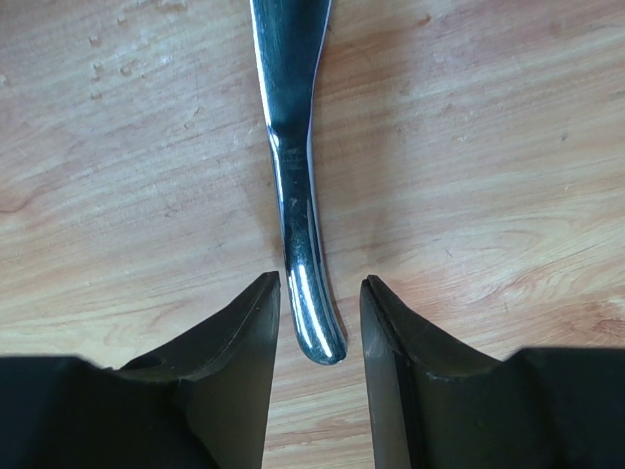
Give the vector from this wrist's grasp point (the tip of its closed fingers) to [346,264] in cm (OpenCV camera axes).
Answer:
(1.1, -0.5, 0.7)

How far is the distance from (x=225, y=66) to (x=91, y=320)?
0.129 meters

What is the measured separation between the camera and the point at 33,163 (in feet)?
0.437

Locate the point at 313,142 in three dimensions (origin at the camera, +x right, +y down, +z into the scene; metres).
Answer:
(0.000, -0.028, 0.126)

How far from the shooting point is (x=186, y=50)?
110 mm

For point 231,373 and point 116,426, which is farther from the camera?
point 231,373

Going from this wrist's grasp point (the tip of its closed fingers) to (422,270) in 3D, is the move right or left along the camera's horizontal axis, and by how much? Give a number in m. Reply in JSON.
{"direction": "right", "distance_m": 0.039}

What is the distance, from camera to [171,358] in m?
0.076

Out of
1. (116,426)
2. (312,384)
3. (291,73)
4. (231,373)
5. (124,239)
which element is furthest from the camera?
(312,384)

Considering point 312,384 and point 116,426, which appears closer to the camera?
point 116,426

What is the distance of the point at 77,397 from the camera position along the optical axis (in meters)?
0.036

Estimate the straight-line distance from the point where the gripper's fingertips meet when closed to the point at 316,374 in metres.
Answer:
0.073

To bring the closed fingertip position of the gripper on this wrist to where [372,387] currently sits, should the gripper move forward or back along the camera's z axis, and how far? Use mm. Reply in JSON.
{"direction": "back", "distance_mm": 36}

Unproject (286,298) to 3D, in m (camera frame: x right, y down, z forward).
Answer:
(-0.010, 0.025, 0.169)

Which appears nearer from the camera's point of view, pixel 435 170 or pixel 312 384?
pixel 435 170

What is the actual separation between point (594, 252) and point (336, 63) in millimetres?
115

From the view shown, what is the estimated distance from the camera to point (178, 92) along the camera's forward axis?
0.117 meters

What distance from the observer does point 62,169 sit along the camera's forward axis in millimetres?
134

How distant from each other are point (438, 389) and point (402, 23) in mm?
90

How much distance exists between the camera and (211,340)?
87mm

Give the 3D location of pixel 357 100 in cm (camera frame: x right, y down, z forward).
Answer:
(1.3, -3.7, 11.7)

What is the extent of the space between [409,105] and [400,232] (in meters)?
0.046

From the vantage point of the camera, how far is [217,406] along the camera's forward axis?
2.68 inches

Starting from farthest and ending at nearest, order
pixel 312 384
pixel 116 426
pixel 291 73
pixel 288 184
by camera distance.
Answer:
pixel 312 384 > pixel 288 184 > pixel 291 73 > pixel 116 426

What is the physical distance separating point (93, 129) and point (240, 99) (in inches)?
1.81

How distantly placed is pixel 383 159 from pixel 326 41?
0.126ft

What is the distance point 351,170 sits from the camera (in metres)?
0.131
